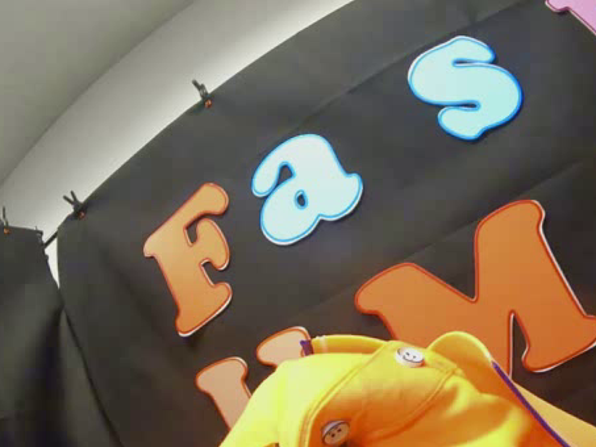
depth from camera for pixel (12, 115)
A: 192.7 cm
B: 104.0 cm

A

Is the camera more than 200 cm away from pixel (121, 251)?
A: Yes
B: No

B

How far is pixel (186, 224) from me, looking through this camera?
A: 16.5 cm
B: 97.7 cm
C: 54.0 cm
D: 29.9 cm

B

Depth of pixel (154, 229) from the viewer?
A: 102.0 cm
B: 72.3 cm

A

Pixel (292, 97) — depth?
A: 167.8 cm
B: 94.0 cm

B

